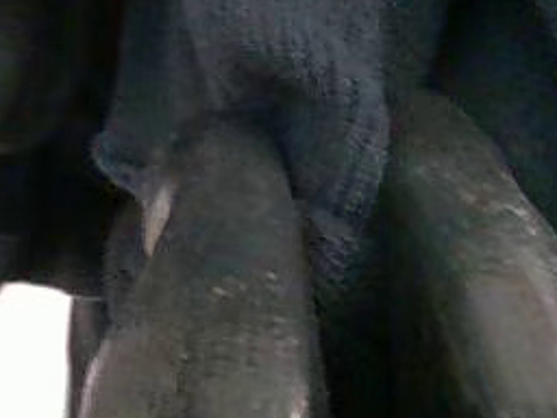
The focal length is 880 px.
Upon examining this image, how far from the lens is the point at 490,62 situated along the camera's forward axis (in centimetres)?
8.7

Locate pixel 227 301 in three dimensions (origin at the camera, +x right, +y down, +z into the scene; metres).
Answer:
(-0.004, 0.006, 0.059)

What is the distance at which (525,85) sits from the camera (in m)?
0.086

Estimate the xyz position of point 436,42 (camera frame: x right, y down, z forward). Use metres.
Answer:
(0.015, -0.016, 0.086)

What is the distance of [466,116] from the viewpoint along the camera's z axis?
8.5cm

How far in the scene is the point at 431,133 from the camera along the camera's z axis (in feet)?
0.262

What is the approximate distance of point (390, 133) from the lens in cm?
8.0

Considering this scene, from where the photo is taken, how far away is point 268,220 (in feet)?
0.220

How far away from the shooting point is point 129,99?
0.369 ft

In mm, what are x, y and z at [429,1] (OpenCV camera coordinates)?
(14, -20, 83)

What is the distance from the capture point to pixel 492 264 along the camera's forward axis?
65 mm

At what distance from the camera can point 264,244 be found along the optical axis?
0.064 m
